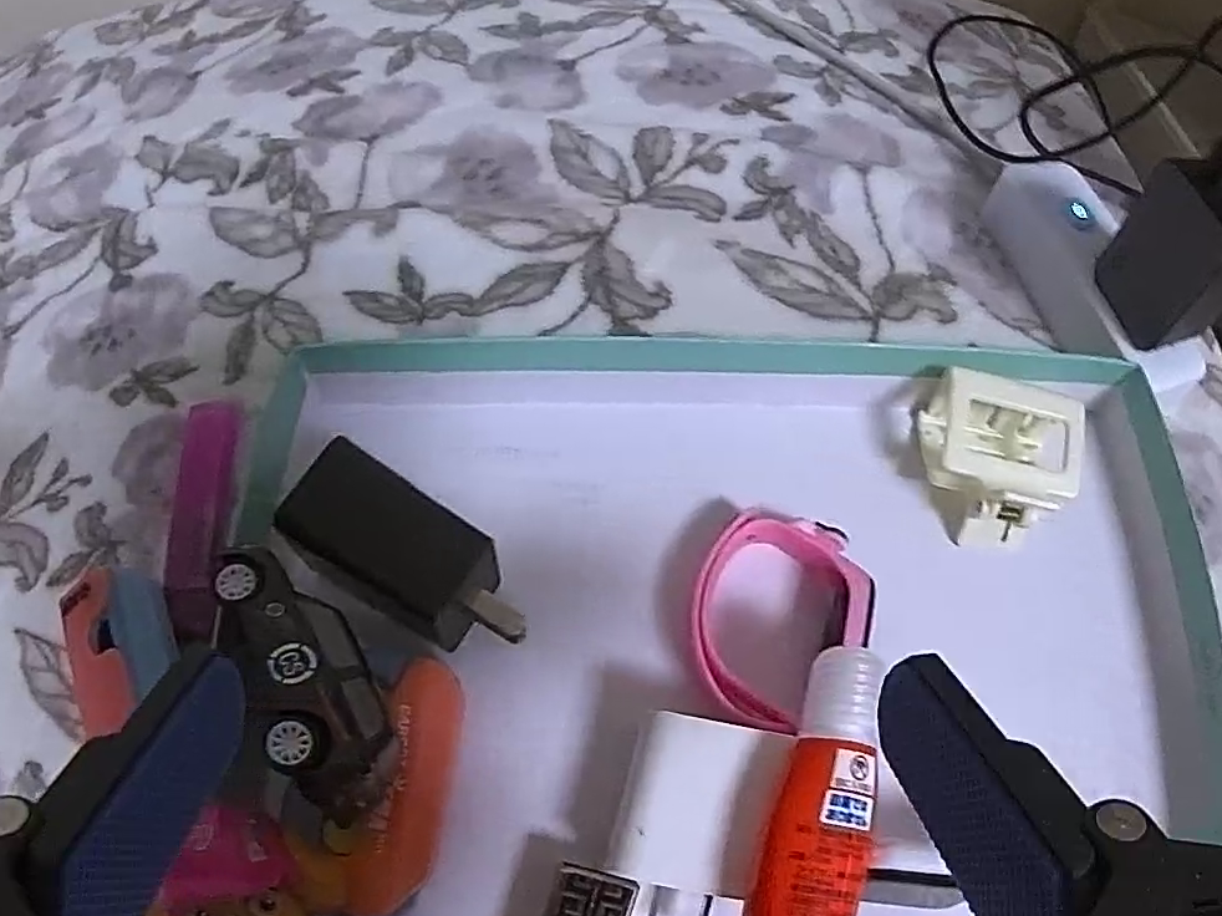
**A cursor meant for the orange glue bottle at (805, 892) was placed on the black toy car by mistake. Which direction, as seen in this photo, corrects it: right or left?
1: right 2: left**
1: right

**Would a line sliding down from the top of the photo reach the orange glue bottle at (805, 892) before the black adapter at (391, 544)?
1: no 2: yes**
1: no

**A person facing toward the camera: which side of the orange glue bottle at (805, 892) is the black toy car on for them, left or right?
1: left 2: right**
2: right

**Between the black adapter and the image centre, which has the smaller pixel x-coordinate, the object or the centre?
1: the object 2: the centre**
1: the object

